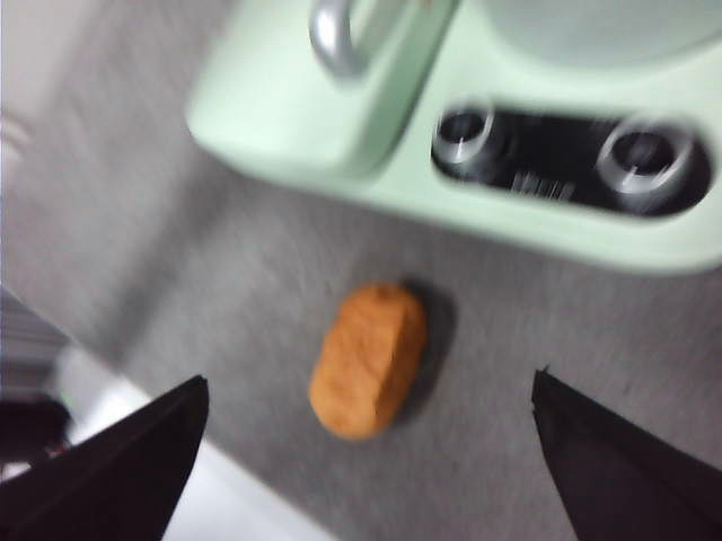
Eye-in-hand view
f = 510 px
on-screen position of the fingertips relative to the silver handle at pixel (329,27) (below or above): below
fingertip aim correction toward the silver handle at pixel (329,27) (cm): left: 2, up: 9
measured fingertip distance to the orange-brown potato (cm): 16
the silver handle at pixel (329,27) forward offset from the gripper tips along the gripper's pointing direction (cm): 19
